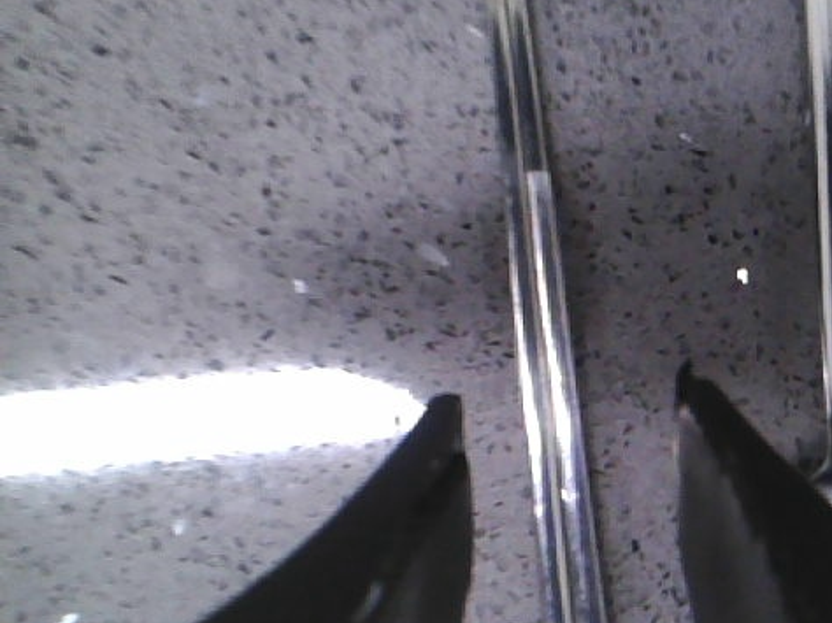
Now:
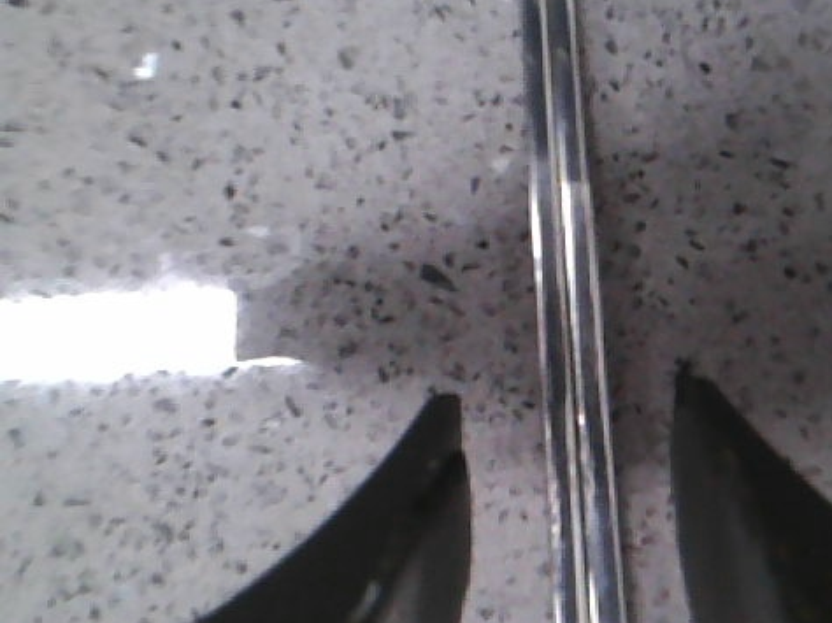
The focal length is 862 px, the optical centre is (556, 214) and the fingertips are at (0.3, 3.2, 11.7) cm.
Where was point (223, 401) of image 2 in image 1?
[262, 360]
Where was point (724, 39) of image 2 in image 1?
[649, 58]
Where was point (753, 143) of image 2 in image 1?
[677, 137]
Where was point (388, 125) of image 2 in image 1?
[390, 134]
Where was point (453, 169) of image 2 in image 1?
[442, 167]
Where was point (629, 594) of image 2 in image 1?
[596, 511]
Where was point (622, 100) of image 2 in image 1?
[572, 108]
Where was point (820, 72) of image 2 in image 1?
[725, 81]
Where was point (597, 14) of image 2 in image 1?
[550, 43]
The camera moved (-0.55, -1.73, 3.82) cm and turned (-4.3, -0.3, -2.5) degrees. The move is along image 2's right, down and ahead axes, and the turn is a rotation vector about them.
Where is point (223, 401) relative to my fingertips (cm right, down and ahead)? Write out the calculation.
Same point in image 1: (262, 360)
Lens distortion: small
With the camera's turn undone = (262, 360) rotated by (4.3, 0.3, 2.5) degrees = (265, 281)
Shift in y = 281 − 401 = -120 px
Pixels from centre = 281 − 214 = 67 px
Depth = (focal length × move down − pixels from centre × move ahead) / shift = (862 × (-1.73) − 67 × 3.82) / (-120) = (-1491.26 − 255.94) / (-120) = -1747.2 / (-120) = 14.6 cm
Right of the camera = (x − centre x) × depth / focal length = (223 − 556) × 14.6 / 862 = -5.6 cm
Down from the camera = (y − centre y) × depth / focal length = (401 − 214) × 14.6 / 862 = 3.2 cm
From the fingertips = (right, down, depth) − fingertips = (-5.6, 3.2, 14.6) − (0.3, 3.2, 11.7) = (-5.9, 0.0, 2.9) cm
Would the fingertips close on that exact spot? no
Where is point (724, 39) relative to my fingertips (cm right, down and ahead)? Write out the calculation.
Same point in image 1: (649, 58)
Lens distortion: small
With the camera's turn undone = (649, 58) rotated by (4.3, 0.3, 2.5) degrees = (663, -6)
Shift in x = 663 − 724 = -61 px
Pixels from centre = 663 − 556 = 107 px
Depth = (focal length × move right − pixels from centre × move ahead) / shift = (862 × (-0.55) − 107 × 3.82) / (-61) = (-474.1 − 408.74) / (-61) = -882.84 / (-61) = 14.5 cm
Right of the camera = (x − centre x) × depth / focal length = (724 − 556) × 14.5 / 862 = 2.8 cm
Down from the camera = (y − centre y) × depth / focal length = (39 − 214) × 14.5 / 862 = -2.9 cm
From the fingertips = (right, down, depth) − fingertips = (2.8, -2.9, 14.5) − (0.3, 3.2, 11.7) = (2.5, -6.1, 2.8) cm
Would the fingertips close on that exact spot? no
